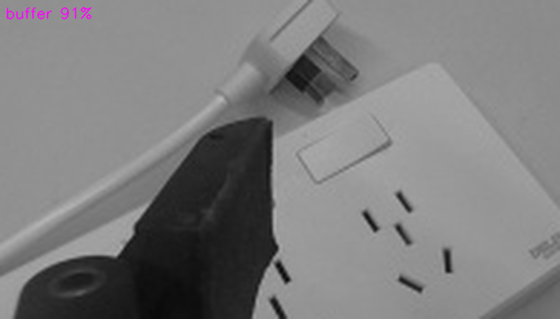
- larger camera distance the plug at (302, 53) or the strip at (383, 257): the plug
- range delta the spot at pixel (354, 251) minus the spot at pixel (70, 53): -7.9 cm
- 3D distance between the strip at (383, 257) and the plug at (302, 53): 8.0 cm
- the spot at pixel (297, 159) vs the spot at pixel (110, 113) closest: the spot at pixel (297, 159)
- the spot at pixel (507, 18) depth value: 26.0 cm
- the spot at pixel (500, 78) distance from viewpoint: 24.6 cm
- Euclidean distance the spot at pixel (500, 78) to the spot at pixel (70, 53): 17.8 cm
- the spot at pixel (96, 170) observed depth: 24.3 cm
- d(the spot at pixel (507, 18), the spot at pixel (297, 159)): 12.3 cm
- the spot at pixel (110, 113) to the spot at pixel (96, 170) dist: 2.5 cm
